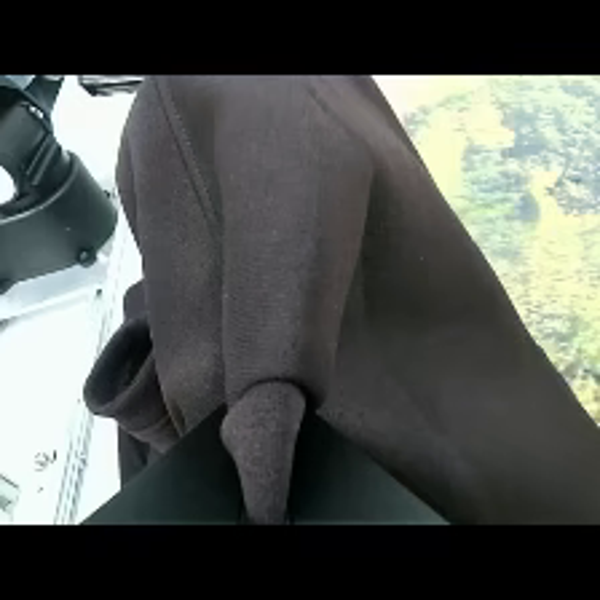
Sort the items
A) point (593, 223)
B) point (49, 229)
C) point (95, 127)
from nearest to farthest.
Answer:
point (593, 223) → point (49, 229) → point (95, 127)

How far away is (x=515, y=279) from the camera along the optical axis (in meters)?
0.420

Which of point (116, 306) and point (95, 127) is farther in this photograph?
point (95, 127)

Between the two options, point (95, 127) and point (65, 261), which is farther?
point (95, 127)

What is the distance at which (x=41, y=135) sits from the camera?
58.7 cm

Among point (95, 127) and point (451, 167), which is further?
point (95, 127)

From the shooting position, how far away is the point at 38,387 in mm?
551

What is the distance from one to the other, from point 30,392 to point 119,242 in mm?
179

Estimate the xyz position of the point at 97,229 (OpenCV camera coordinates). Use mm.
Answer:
(-166, -106, 626)

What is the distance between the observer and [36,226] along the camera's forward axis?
588 millimetres

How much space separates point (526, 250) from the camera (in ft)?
1.421

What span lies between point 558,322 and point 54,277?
46.7cm

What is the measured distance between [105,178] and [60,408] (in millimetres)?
332

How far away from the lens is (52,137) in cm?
60.0

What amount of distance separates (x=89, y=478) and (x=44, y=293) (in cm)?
23.6

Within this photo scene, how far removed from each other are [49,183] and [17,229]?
0.174 feet

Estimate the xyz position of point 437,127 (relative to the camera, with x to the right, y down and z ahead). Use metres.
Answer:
(0.162, -0.188, 0.561)

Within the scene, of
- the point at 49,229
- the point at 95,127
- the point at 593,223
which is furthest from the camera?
the point at 95,127

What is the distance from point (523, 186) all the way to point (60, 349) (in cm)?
42.3

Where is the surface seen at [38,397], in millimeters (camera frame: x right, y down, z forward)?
(-195, 57, 541)

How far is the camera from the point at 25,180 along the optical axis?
0.570m

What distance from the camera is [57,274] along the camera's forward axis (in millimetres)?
628

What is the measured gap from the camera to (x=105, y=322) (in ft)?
1.857
